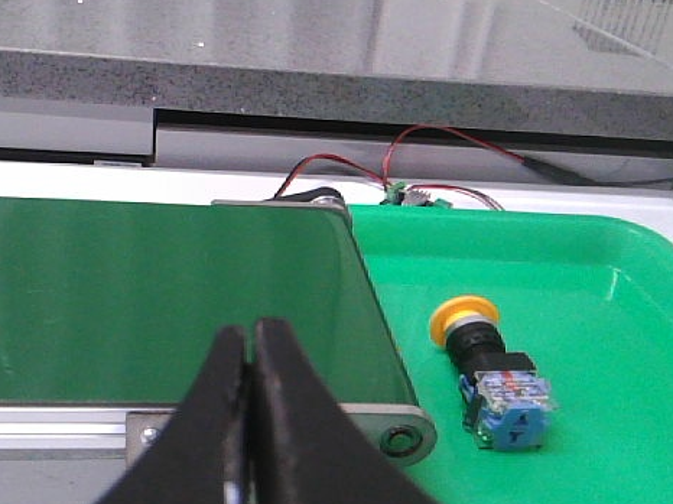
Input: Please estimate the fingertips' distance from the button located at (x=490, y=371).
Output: 260 mm
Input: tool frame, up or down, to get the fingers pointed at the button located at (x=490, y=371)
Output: down
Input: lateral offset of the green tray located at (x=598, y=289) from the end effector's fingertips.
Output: 223 mm to the right
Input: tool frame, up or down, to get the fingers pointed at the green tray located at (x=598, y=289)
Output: down
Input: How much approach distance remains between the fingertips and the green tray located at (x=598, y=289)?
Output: 315 mm
